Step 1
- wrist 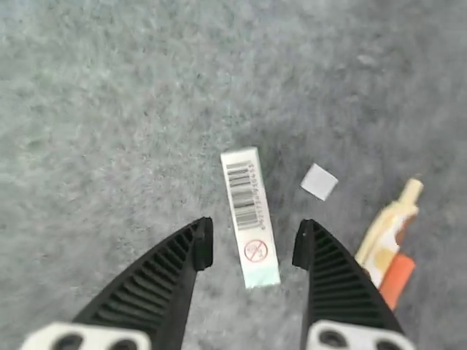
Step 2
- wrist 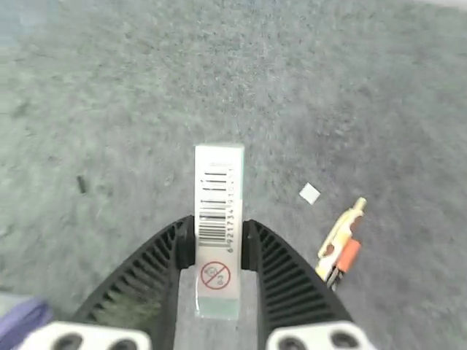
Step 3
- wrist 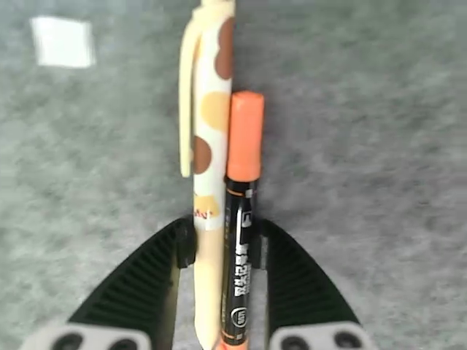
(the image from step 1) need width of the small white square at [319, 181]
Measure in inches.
0.5 inches
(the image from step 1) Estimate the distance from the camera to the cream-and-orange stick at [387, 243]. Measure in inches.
It's about 5.7 inches away.
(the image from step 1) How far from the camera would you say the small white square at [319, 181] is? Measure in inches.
Its depth is about 6.0 inches.
